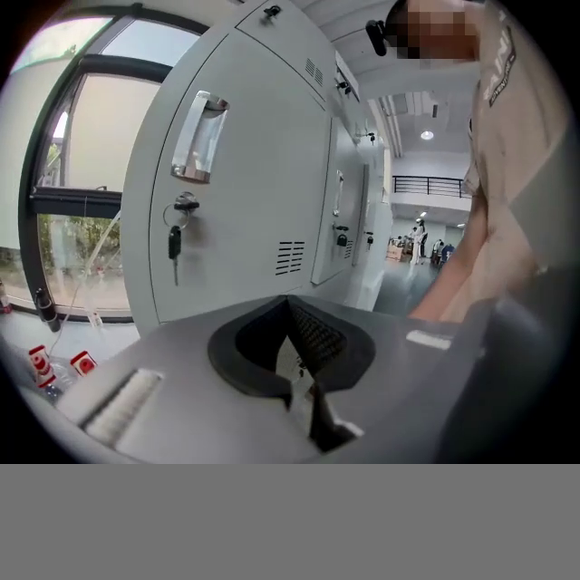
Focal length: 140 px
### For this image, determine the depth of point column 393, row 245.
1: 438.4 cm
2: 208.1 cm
1

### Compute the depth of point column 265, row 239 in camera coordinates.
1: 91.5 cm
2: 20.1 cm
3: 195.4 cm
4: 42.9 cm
2

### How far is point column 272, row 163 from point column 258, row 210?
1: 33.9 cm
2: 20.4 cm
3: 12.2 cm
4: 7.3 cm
4

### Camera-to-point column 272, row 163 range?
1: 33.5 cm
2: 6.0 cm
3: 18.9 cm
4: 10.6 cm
3

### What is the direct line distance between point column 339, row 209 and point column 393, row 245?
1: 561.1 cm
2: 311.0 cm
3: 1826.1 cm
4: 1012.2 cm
1

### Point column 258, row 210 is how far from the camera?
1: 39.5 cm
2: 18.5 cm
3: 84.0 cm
2

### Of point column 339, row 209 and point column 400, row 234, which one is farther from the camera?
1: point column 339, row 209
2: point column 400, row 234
2

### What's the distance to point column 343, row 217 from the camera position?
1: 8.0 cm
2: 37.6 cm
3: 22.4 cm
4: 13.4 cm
2

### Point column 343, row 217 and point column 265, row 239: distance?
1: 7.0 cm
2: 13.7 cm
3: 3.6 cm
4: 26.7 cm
4

